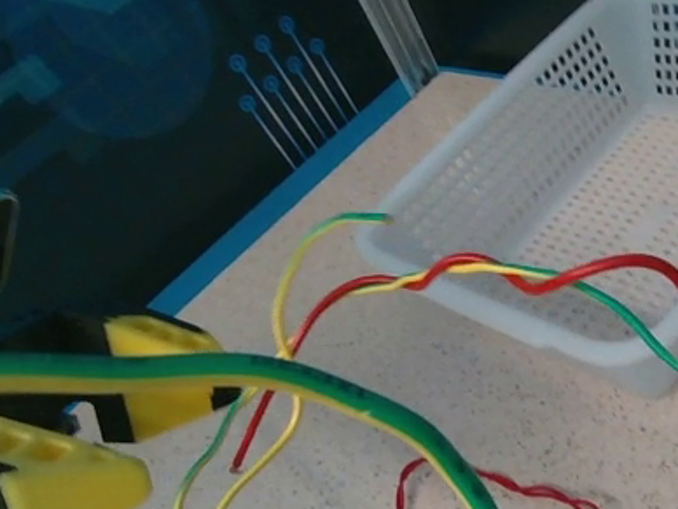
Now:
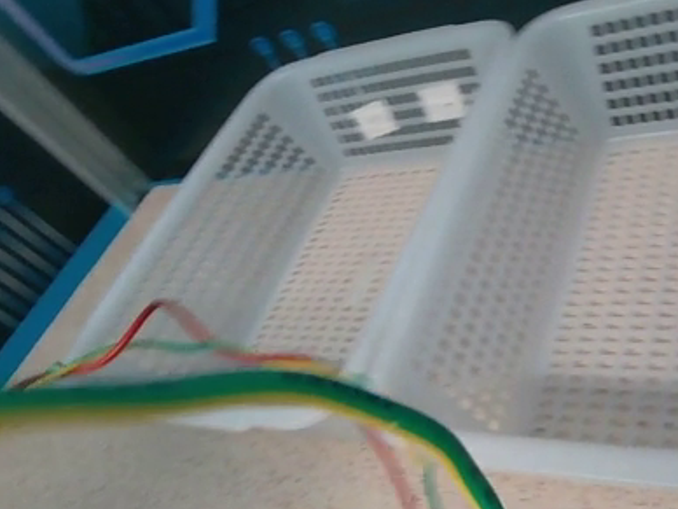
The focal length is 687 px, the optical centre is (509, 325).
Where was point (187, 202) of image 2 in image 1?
[504, 99]
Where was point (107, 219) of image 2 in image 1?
[391, 92]
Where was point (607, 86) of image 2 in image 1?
out of view
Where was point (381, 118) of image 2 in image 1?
out of view
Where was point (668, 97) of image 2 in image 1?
out of view
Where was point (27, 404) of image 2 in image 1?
on the gripper
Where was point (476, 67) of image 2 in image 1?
out of view
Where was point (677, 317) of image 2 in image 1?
out of view
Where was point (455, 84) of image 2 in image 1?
out of view
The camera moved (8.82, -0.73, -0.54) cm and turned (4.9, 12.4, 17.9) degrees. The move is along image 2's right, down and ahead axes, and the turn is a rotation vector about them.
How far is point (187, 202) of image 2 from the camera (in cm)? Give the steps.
Match in image 1: (504, 99)
Lens distortion: small
Corrected for the turn = (504, 99) rotated by (-4.9, -12.4, -17.9) degrees = (295, 191)
Shift in x = 295 - 187 = 108 px
Pixels from centre = 295 - 509 = -214 px
Depth = (focal length × move right - pixels from centre × move ahead) / shift = (687 × 8.82 - (-214) × (-0.54)) / 108 = (6059.34 - 115.56) / 108 = 5943.78 / 108 = 55.0 cm
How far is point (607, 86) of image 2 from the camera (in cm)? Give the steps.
Match in image 1: out of view, so can't triangulate
Depth by eye ≈ 50.8 cm
